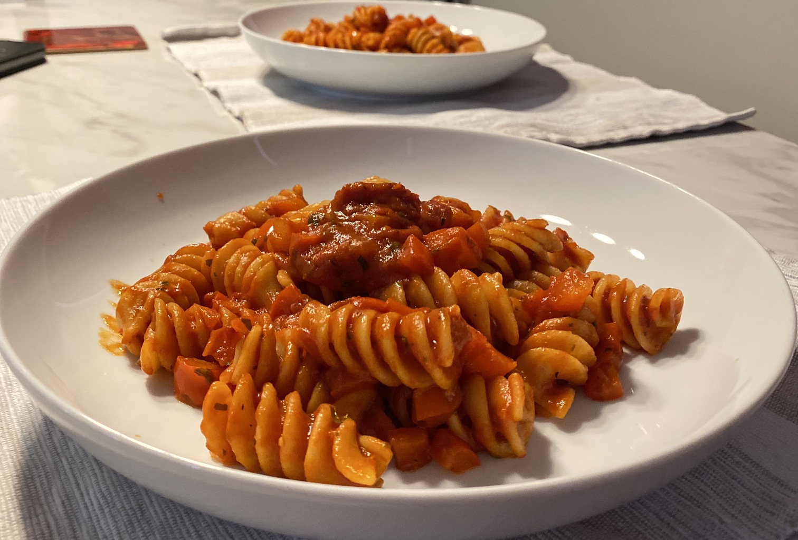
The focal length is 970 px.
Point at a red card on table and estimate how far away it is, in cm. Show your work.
Location: (87, 39)
Opposite edges: (25, 39), (143, 39)
Size in pixels = 143 - 25 = 118 px
Real size ~ 8.2 cm
Distance = focal length * real size / size in pixels = 970 * 8.2 / 118 = 67.4 cm
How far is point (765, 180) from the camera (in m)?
0.50
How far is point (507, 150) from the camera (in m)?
0.43
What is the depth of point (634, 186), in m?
0.40
